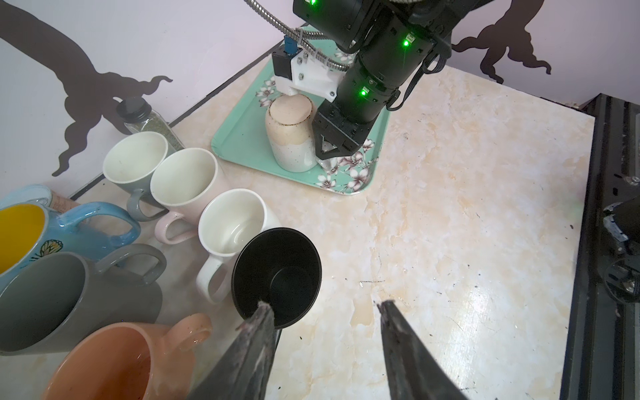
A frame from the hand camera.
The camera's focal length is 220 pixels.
Rejecting the object shown higher in the frame, which of the black cup at [277, 273] or the mug at [289, 138] would be chosen?
the black cup
Which of the mug at [289, 138] or the black cup at [277, 273] would a wiper moving downward from the image's top border reach sooner?
the mug
